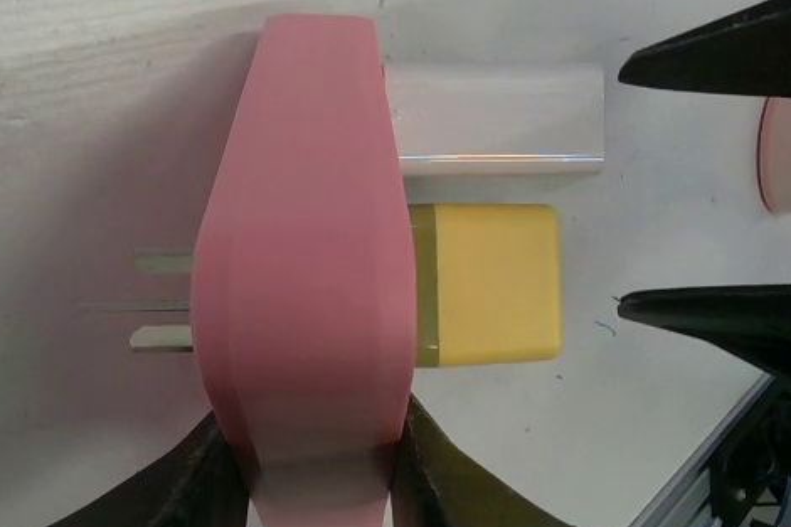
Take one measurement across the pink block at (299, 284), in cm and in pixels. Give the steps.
Physical span ≈ 3.1 cm
Edges: (192, 284), (414, 284)
Apparent span = 414 - 192 = 222 px
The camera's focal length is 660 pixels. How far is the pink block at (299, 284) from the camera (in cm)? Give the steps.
Depth = focal length * physical span / apparent span = 660 * 3.1 / 222 = 9.2 cm
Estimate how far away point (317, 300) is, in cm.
9.1
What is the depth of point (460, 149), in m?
0.159
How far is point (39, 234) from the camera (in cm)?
16.1
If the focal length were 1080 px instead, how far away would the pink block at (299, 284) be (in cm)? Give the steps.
Depth = focal length * physical span / apparent span = 1080 * 3.1 / 222 = 15.1 cm
